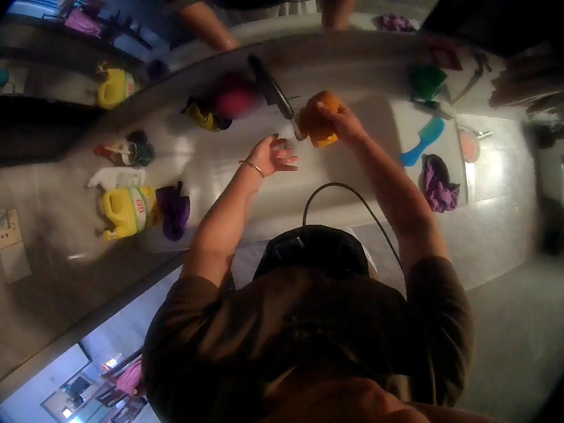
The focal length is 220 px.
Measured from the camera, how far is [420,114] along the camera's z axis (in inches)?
20.12

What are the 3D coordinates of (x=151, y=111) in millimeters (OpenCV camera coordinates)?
(-433, -344, 577)

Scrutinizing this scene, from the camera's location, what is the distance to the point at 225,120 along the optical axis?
0.542 m

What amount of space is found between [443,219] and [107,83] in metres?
2.236

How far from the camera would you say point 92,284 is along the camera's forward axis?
0.456 m

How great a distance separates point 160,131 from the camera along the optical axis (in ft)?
1.982

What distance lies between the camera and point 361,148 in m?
0.408

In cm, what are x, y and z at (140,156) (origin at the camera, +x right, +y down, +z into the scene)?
(-45.5, -18.5, 57.9)

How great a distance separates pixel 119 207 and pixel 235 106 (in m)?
0.428

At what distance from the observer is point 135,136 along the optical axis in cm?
58.3

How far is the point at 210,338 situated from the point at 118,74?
0.774m

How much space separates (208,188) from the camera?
2.351 ft

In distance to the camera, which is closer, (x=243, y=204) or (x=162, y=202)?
(x=243, y=204)

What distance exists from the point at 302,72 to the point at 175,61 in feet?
1.379

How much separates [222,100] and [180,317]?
51.6 centimetres

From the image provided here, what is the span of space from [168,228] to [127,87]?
1.627 ft

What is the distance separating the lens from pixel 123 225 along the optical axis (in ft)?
1.609

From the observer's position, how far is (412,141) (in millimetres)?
529

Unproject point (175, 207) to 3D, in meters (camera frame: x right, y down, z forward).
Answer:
(-0.335, -0.015, 0.630)
